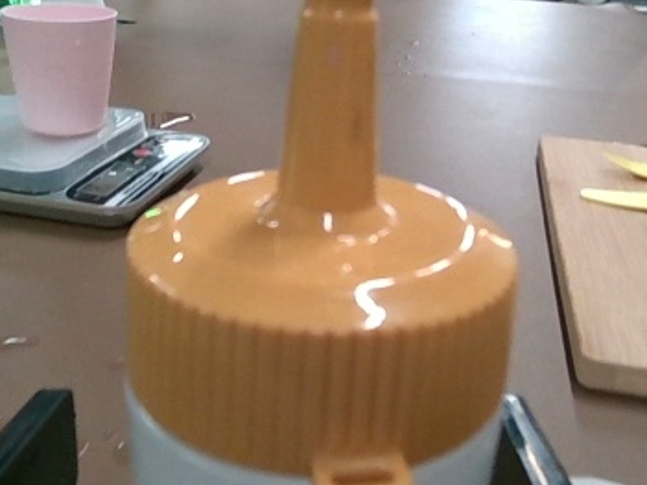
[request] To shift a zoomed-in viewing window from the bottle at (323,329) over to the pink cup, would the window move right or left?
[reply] Left.
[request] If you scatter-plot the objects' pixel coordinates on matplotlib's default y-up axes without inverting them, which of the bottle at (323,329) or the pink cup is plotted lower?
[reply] The pink cup.
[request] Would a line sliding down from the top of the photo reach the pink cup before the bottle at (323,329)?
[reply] Yes.
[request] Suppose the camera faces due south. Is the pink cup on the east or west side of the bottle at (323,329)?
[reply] East.
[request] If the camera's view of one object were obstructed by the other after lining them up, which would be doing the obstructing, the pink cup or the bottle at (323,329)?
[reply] The bottle.
